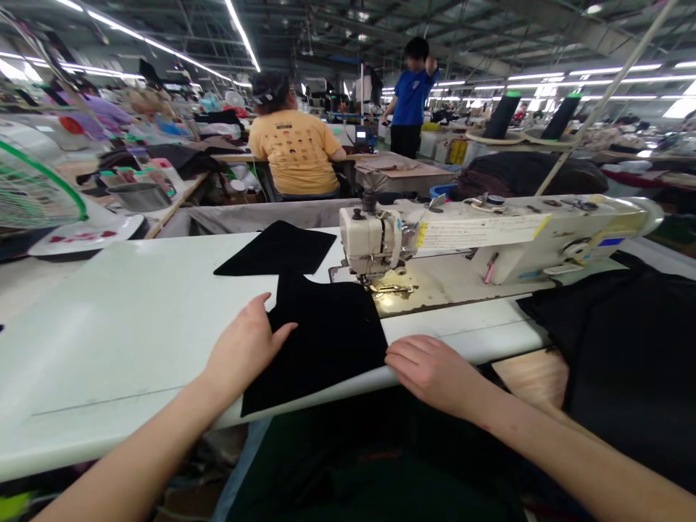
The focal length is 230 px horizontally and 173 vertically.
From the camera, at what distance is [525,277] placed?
0.427 meters

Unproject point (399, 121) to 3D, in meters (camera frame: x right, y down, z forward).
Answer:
(0.594, -2.100, 2.479)

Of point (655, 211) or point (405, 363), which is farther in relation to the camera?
point (655, 211)

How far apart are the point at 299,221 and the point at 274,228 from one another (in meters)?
0.436

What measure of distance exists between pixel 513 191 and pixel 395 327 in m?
0.830

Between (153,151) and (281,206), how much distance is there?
30.62 inches

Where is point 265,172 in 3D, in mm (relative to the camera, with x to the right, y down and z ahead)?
(-637, -928, 1902)

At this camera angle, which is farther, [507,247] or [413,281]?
[413,281]

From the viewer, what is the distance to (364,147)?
1.731 m

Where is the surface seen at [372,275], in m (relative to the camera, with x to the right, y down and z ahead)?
(0.044, 0.032, 0.387)

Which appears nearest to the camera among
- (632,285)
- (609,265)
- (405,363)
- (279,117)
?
(405,363)

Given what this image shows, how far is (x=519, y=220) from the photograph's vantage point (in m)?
0.296

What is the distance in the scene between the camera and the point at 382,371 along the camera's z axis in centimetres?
31.9

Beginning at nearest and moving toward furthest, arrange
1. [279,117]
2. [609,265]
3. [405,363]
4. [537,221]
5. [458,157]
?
[405,363]
[537,221]
[609,265]
[279,117]
[458,157]

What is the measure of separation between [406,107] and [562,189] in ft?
8.026

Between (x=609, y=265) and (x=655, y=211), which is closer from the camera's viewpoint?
(x=655, y=211)

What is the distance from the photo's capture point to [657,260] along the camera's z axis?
87.2 cm

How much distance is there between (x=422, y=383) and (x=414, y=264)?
32.5 centimetres

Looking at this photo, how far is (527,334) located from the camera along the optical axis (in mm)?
352

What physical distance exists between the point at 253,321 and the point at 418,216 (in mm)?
284

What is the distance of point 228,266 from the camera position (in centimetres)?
51.8

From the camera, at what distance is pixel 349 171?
2045 millimetres

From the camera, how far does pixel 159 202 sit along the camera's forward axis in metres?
0.950
